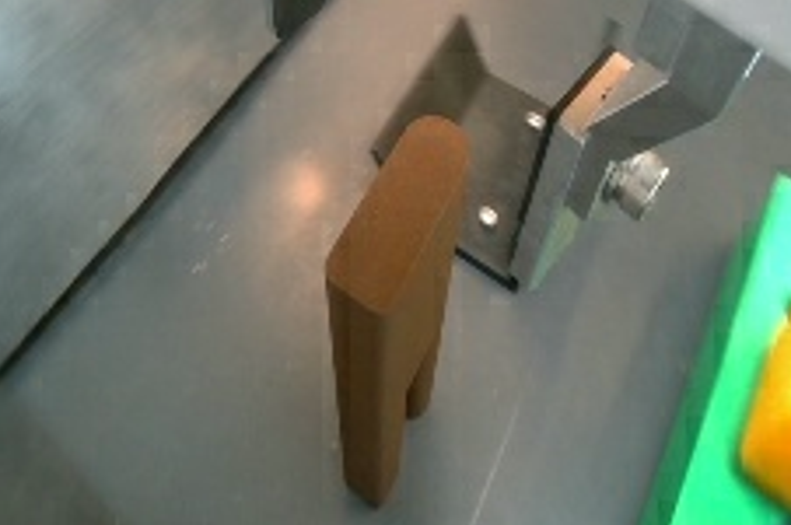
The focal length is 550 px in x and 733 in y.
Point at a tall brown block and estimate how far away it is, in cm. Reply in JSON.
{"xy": [390, 271], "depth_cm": 16.4}
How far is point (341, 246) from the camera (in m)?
0.168
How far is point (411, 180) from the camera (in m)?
0.180
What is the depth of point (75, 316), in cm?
33.0
